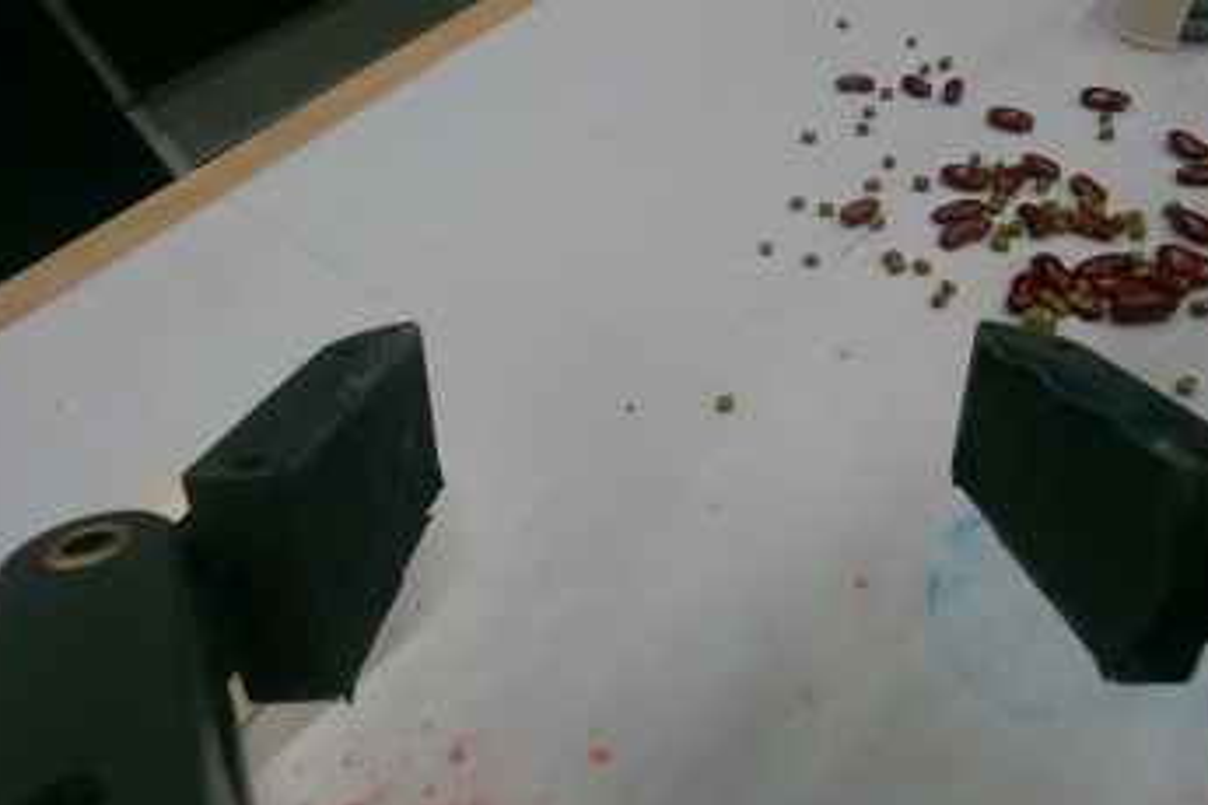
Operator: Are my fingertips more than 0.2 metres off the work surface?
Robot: No.
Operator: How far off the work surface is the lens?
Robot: 0.162 metres.
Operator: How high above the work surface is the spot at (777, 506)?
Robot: 0.000 metres.
